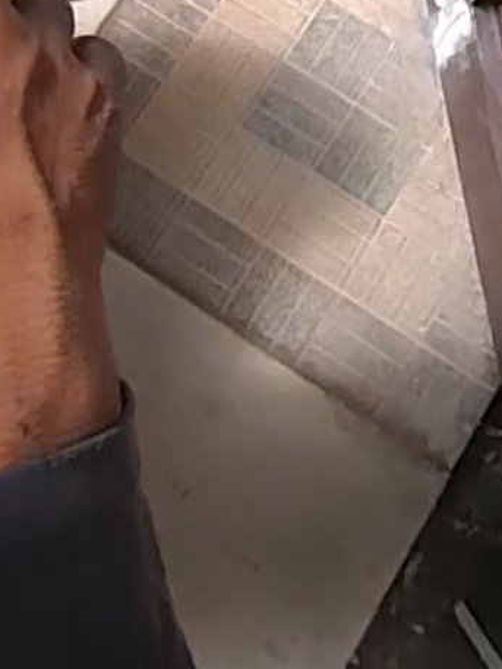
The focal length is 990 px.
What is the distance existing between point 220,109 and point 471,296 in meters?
0.242

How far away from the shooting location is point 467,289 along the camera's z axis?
0.778 m

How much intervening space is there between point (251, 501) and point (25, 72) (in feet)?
1.833

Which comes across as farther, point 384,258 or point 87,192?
point 384,258

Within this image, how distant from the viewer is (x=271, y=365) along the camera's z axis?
0.756 m

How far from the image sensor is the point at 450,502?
78.5 centimetres

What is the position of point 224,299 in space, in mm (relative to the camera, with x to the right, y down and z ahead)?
(-20, -28, 758)

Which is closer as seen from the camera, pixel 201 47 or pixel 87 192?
pixel 87 192

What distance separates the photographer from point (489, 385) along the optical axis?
77.1 cm

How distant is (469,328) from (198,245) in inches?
8.43

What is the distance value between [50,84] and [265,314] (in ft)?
1.738

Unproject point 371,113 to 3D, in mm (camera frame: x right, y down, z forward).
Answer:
(96, -177, 788)

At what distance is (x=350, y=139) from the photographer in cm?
78.3

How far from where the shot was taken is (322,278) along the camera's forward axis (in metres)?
0.768

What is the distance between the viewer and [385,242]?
0.777 meters

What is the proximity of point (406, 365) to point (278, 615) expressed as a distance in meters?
0.199

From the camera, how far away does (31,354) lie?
207 millimetres

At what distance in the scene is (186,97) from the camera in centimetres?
77.3

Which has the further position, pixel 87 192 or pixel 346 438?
pixel 346 438

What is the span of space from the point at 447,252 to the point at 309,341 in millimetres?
129

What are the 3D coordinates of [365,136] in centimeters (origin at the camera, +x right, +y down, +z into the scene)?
(9.1, -15.7, 78.4)
